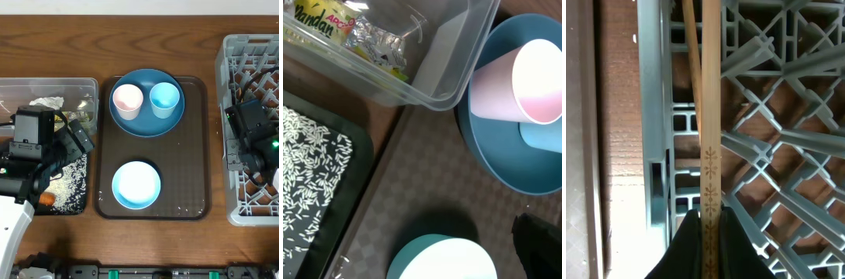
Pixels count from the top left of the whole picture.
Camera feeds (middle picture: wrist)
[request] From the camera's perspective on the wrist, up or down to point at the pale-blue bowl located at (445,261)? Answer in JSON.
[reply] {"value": "down"}
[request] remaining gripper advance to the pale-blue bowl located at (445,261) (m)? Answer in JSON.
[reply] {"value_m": 0.10}
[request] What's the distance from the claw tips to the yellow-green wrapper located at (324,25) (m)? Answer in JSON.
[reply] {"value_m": 0.21}
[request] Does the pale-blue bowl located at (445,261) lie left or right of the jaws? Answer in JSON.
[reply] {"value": "right"}
